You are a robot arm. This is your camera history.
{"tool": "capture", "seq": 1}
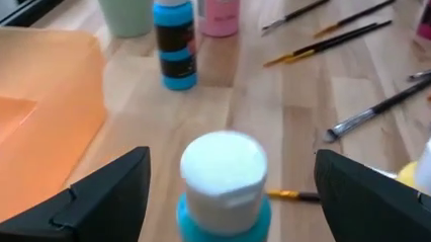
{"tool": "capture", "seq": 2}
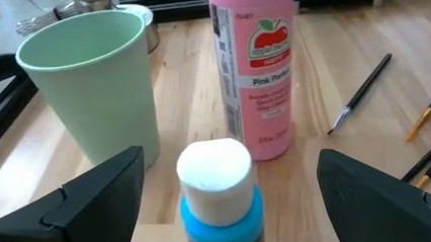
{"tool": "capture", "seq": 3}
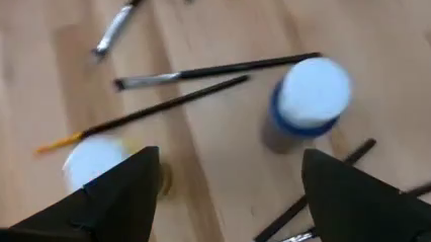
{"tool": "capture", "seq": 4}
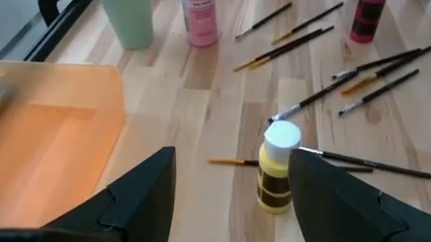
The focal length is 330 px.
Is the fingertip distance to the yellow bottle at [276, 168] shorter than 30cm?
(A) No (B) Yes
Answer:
B
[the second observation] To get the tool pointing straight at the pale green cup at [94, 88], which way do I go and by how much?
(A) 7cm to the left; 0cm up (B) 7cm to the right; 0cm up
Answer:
A
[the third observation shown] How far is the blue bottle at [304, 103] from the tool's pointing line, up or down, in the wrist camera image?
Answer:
1cm up
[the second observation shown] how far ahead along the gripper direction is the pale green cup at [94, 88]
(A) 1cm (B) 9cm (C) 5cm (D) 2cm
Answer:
B
